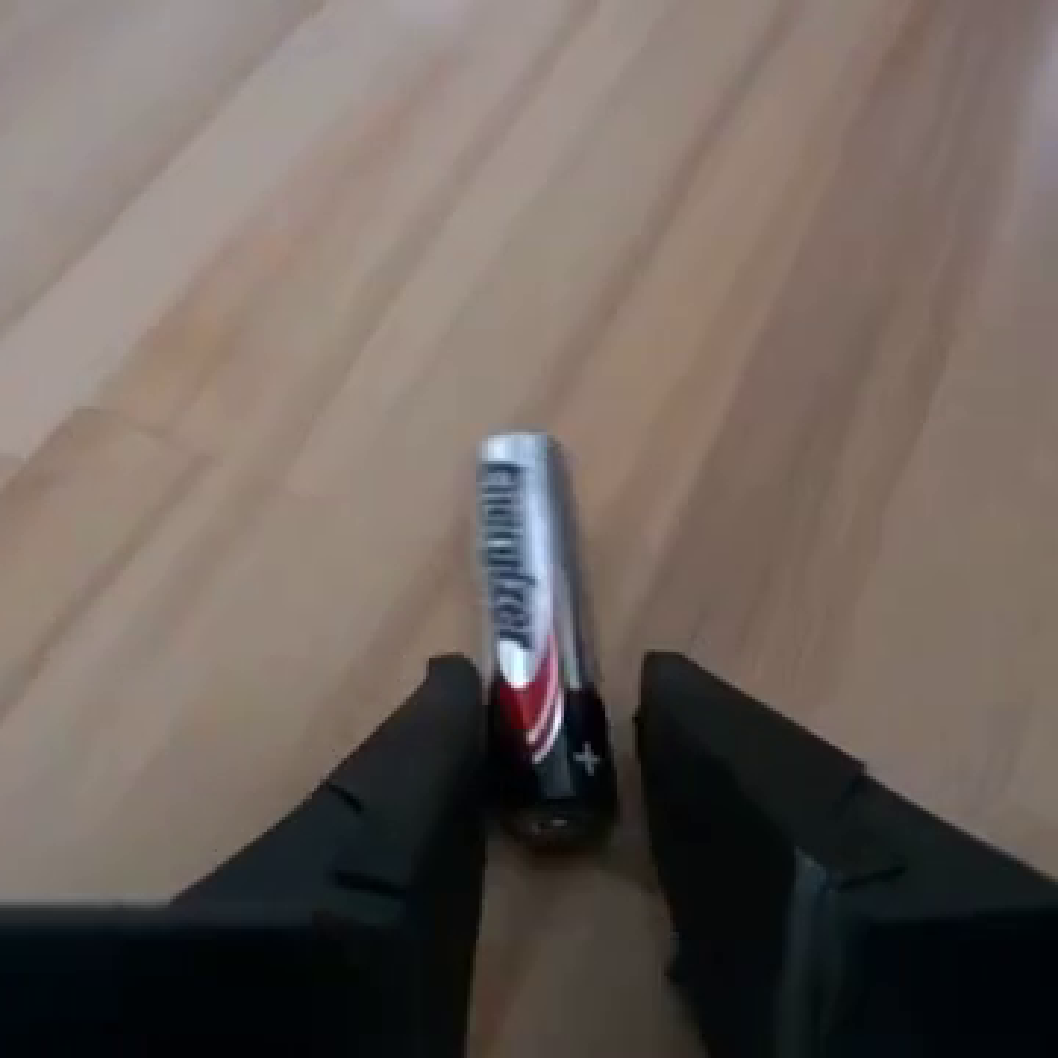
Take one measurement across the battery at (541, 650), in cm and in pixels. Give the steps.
True span ≈ 5.4 cm
Endpoints: (520, 432), (561, 847)
Span in the image = √((561 - 520)² + (847 - 432)²) = 417 px
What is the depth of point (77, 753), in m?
0.118
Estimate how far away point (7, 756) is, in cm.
11.9
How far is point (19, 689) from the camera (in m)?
0.124
